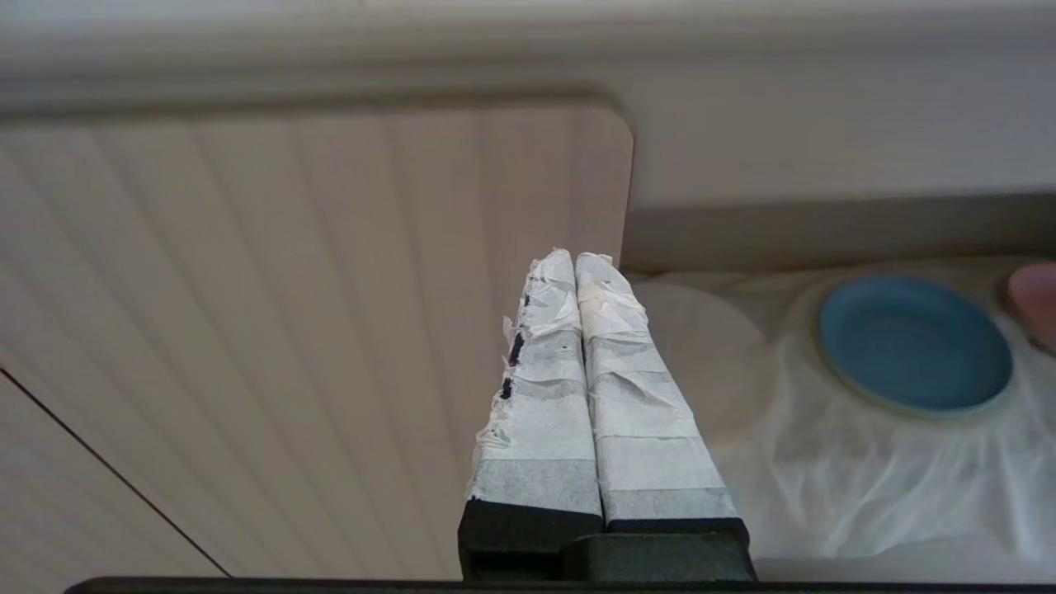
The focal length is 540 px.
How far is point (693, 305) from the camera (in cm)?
68.4
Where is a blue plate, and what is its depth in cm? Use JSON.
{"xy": [914, 345], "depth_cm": 62.9}
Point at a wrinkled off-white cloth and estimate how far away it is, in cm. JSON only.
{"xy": [860, 479], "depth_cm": 56.3}
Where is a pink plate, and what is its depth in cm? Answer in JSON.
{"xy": [1032, 283], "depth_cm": 68.2}
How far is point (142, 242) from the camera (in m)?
0.289
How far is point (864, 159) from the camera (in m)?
0.290
